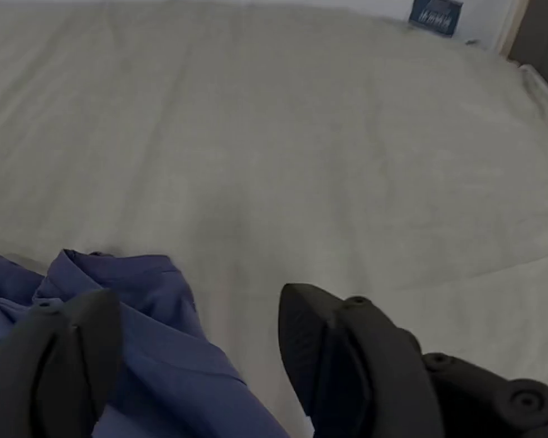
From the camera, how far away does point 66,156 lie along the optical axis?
0.250 meters

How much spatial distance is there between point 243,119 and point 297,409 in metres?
0.276

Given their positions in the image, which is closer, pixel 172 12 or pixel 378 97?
pixel 378 97

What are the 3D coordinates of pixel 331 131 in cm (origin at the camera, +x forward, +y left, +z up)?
(34.5, -6.6, 9.5)

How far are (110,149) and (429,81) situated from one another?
0.509 m

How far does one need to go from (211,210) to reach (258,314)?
0.298 feet

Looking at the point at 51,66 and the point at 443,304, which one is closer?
the point at 443,304

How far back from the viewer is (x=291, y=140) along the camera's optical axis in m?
0.322

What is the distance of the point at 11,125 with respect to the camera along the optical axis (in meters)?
0.254

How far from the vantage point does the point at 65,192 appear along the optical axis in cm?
22.8

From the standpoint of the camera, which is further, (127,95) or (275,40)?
(275,40)

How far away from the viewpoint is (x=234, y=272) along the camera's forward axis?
0.742 feet

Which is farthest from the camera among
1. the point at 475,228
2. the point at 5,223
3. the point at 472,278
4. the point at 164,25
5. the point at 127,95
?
the point at 164,25

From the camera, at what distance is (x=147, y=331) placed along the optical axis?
0.552 feet

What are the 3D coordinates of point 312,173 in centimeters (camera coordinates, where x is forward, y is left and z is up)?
(29.9, -3.7, 4.2)

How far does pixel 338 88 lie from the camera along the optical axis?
40.8cm

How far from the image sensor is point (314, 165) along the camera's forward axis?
306 millimetres

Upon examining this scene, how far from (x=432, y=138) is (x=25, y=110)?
0.503m

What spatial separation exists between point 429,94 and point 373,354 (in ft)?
1.625

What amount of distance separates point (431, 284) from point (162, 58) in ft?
1.399

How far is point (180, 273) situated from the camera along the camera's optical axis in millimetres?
205

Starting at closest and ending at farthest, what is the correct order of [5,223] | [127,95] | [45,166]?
1. [5,223]
2. [45,166]
3. [127,95]

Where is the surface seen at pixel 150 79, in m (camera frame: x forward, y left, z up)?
(0.349, 0.154, 0.174)
